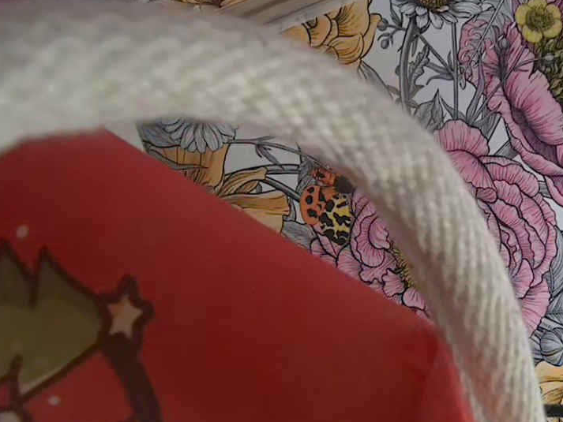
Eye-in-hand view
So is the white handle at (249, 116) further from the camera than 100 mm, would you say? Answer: no
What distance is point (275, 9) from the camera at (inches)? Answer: 30.6 in
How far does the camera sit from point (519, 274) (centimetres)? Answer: 71.1 cm
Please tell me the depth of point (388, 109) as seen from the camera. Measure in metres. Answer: 0.072 m
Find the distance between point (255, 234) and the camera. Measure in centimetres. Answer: 12.9 cm
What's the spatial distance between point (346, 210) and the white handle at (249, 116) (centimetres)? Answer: 71.5 cm
